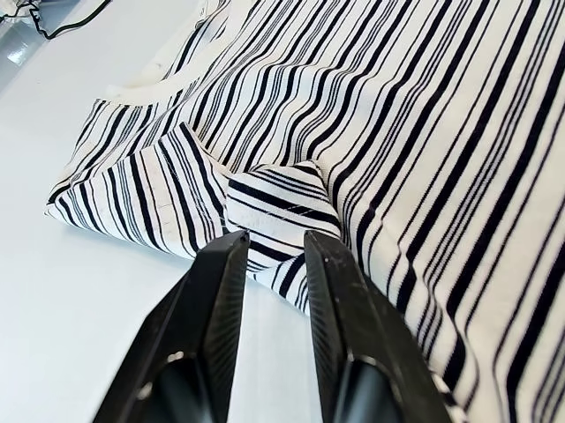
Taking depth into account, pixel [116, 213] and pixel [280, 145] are 4.0 inches apart.
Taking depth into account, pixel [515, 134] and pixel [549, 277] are 2.3 inches apart.
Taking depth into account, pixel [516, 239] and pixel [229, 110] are 6.1 inches apart.
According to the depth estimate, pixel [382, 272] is 3.9 inches from the camera.
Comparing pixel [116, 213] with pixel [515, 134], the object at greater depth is pixel [116, 213].
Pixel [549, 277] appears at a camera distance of 3.3 inches.
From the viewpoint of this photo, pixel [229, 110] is 6.5 inches away.
